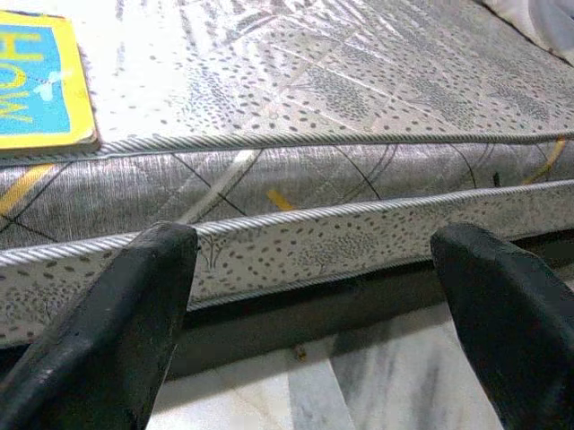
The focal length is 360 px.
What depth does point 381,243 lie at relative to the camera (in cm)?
43.5

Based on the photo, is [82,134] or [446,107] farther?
[446,107]

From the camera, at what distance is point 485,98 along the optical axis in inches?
19.34

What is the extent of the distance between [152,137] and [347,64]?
0.915 ft

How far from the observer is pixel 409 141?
1.222ft

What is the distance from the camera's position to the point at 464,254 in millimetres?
85

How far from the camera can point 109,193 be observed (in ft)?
0.851

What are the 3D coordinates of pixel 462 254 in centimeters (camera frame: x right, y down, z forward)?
(4.1, 1.0, 8.5)

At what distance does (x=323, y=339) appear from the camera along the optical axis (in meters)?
0.641

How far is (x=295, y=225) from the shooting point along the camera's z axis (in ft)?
1.123

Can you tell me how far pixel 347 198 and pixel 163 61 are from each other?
0.225m

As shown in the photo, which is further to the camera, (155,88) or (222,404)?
(222,404)

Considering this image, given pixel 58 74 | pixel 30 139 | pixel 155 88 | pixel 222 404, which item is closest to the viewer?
pixel 30 139

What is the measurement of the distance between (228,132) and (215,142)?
21 millimetres

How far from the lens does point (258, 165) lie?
301 mm

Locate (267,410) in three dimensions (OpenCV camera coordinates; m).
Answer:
(-0.031, 0.298, 0.545)

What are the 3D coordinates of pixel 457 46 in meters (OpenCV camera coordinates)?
(0.285, -0.279, 0.615)

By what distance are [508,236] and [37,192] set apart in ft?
2.054

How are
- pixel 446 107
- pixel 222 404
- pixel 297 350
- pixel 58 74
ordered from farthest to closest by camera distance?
pixel 297 350
pixel 222 404
pixel 446 107
pixel 58 74

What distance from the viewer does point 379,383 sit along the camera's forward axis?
0.621 meters

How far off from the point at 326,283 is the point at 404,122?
22.0 centimetres

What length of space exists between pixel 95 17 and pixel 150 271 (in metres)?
0.426
